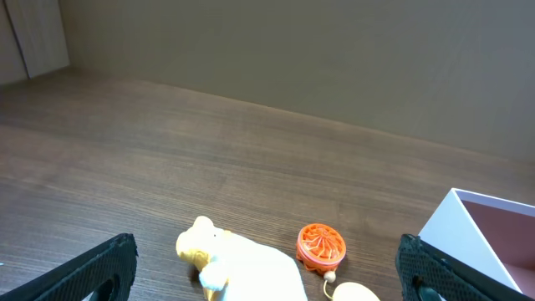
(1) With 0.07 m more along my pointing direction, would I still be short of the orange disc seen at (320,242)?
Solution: yes
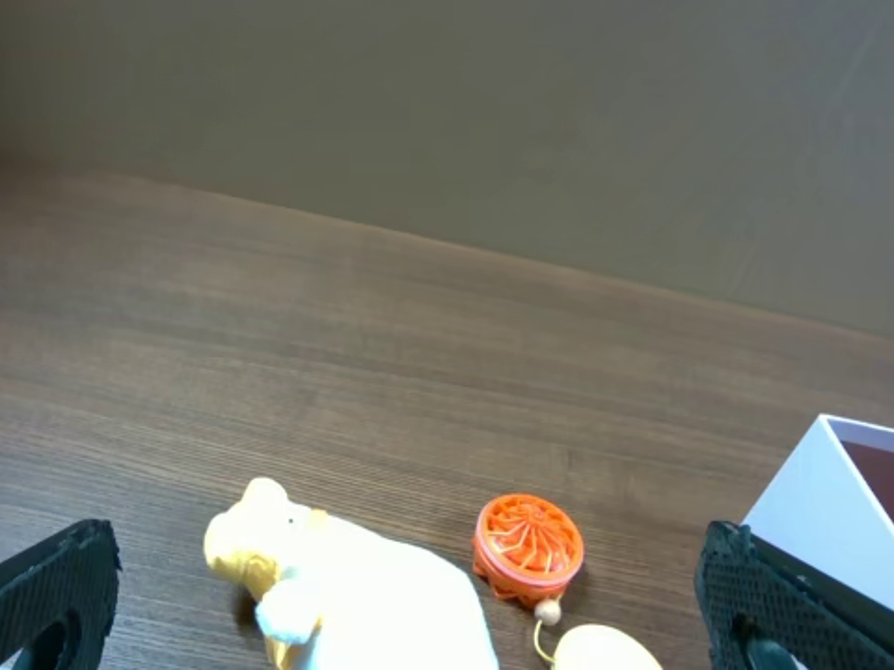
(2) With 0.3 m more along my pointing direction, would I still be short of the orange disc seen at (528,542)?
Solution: no
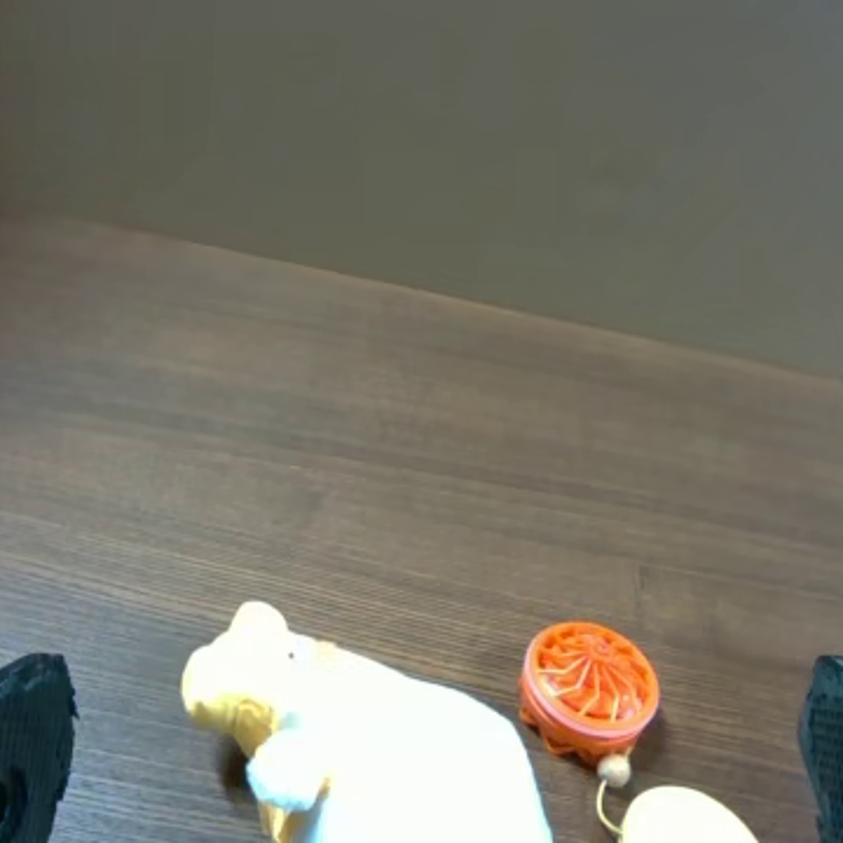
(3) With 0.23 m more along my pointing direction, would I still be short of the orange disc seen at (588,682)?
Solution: no
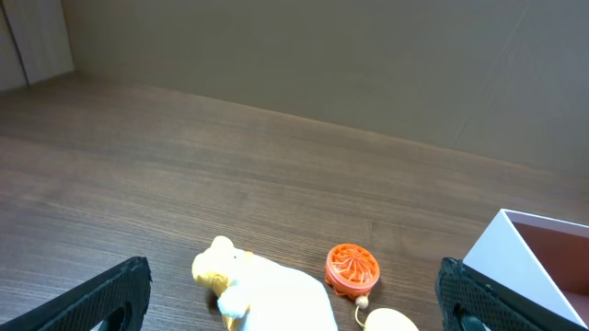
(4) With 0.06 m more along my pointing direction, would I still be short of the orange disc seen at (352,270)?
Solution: yes
